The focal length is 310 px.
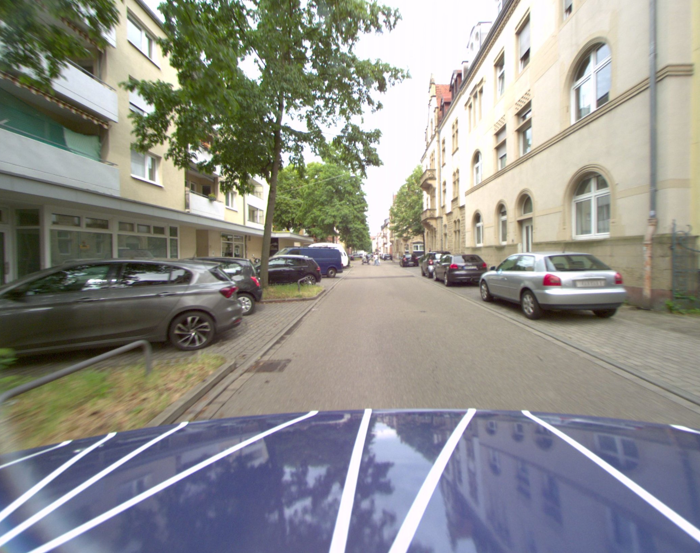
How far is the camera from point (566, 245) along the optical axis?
960cm

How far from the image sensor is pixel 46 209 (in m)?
9.77

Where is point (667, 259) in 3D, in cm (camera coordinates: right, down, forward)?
(691, -36, 620)

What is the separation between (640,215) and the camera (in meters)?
6.83

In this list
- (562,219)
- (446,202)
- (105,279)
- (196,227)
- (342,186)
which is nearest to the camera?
(105,279)

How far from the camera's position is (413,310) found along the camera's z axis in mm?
8546

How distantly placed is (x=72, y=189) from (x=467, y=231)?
759 inches

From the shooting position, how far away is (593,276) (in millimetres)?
5479

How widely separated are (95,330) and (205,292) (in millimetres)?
1444

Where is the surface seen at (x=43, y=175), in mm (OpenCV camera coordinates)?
(-8744, -2923, 9219)

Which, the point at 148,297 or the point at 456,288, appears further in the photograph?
the point at 456,288

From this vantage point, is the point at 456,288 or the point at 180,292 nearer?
the point at 180,292

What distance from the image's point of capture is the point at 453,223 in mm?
22978

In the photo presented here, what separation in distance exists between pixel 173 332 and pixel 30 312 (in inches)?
64.9

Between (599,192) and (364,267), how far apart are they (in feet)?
82.6

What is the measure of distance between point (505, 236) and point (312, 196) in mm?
23373

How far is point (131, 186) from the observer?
12895mm

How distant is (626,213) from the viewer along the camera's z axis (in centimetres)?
727

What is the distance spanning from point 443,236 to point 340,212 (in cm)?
1066

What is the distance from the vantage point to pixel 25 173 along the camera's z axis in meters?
8.78

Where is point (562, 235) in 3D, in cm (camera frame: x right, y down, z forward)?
(722, -139, 983)

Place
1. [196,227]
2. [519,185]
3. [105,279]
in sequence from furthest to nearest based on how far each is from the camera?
[196,227] → [519,185] → [105,279]

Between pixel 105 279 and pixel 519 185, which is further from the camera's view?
pixel 519 185
